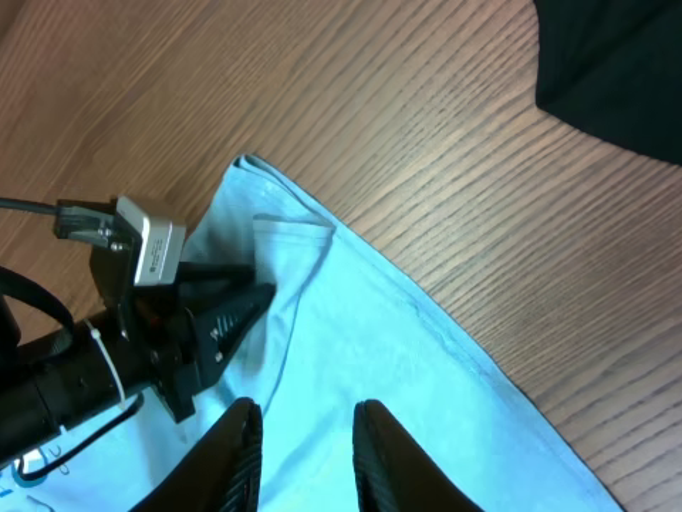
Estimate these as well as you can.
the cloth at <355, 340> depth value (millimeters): 330
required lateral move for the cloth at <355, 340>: right
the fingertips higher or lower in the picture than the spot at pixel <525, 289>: lower
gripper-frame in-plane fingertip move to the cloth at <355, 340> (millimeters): right by 35, then down by 122
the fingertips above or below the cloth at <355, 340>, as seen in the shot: below
